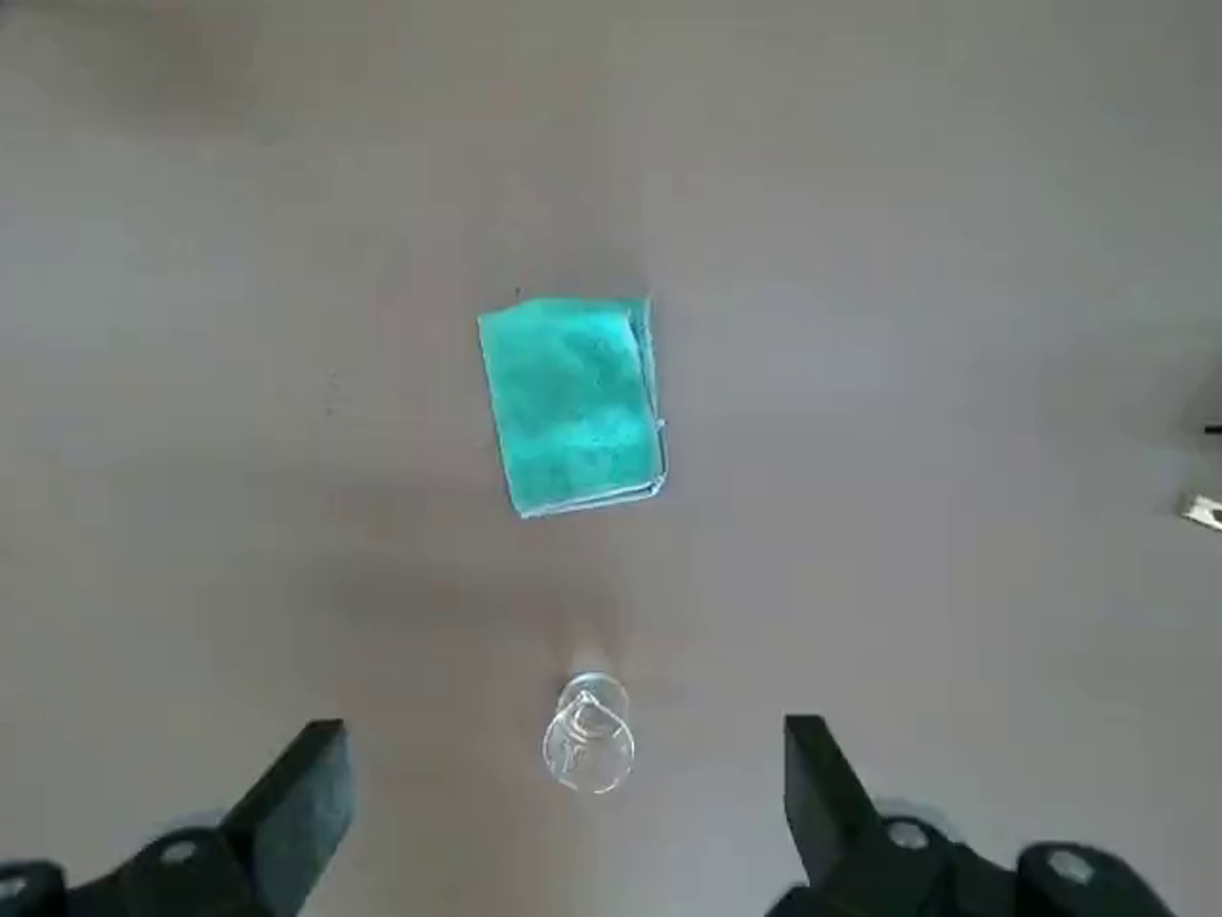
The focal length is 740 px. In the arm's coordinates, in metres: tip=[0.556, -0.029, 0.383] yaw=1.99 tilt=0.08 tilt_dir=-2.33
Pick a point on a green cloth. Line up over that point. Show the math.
Green cloth: at (569, 405)
Where the gripper would land: (619, 512)
Offset right in the picture ≈ -0.034 m
Offset up in the picture ≈ 0.078 m
Picture right, in the arm's axes = (cos(yaw), sin(yaw)) = (cos(1.99), sin(1.99)) = (-0.407, 0.913)
Picture up, in the arm's axes = (-sin(yaw), cos(yaw)) = (-0.913, -0.407)
Move = offset right × picture right + offset up × picture up = -0.034 × (-0.407, 0.913) + 0.078 × (-0.913, -0.407) = (-0.057, -0.063) m
Target = tip + move = (0.556, -0.029) + (-0.057, -0.063) = (0.499, -0.092) m
Distance to move = √((-0.057)² + (-0.063)²) = 0.085 m
Lined up to begin with (within 0.02 m)? 0.085 ≥ 0.02, so no
